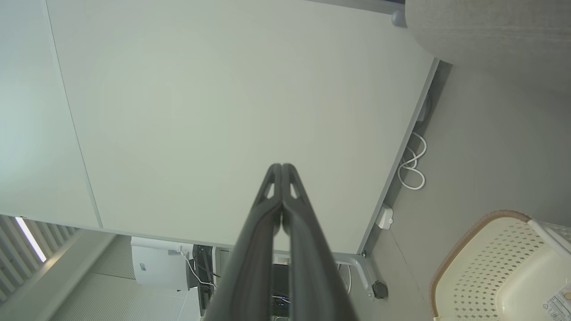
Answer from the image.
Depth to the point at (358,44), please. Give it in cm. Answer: About 61.6 centimetres.
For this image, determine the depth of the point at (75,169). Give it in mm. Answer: The depth is 803 millimetres.
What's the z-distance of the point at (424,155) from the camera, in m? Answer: Approximately 0.739 metres.
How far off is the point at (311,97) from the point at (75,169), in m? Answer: Looks like 0.930 metres.
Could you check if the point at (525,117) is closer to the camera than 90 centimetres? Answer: yes
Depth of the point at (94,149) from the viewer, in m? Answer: Around 0.759 metres.
